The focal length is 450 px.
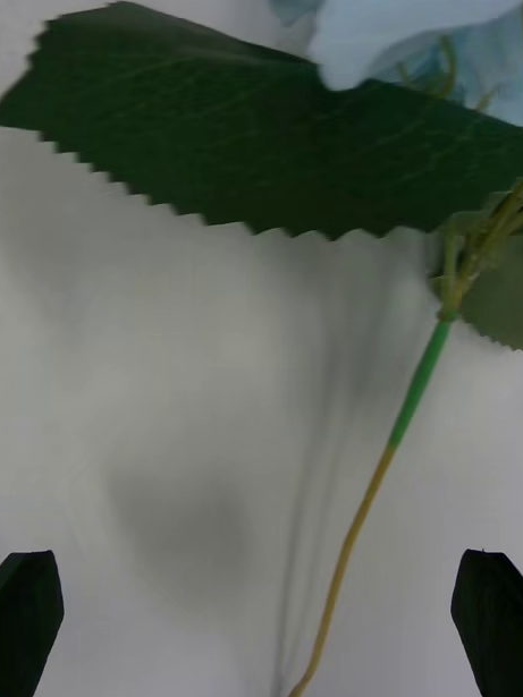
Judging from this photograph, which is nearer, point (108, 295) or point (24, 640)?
point (24, 640)

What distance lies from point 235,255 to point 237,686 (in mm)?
177

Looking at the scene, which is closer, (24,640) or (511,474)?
(24,640)

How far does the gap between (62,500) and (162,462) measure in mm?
33

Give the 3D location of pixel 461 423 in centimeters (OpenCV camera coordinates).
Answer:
(8.3, 3.1, 18.4)

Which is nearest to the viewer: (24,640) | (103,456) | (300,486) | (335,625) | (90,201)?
(24,640)

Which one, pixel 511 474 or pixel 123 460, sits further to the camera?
pixel 511 474

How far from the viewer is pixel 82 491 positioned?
0.467 feet

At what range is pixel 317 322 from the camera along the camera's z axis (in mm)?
152

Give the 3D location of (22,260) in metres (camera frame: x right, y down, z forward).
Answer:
(-0.065, -0.024, 0.120)

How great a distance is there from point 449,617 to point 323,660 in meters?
0.067

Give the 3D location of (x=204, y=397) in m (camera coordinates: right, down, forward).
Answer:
(-0.019, 0.016, 0.146)

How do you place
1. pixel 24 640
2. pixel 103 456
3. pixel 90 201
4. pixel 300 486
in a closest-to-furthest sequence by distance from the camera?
pixel 24 640, pixel 90 201, pixel 103 456, pixel 300 486

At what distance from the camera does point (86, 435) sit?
0.138 meters

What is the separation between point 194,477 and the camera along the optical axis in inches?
6.03

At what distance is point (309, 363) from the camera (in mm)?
155

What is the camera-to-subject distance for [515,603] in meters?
0.081

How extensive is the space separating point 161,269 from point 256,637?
153 mm

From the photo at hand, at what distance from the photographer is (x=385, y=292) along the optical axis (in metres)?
0.157

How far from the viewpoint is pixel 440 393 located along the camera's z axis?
6.94 inches

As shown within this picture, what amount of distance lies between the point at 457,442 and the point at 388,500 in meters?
0.038

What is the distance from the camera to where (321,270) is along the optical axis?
14.7 centimetres

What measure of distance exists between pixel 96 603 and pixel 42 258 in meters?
0.119
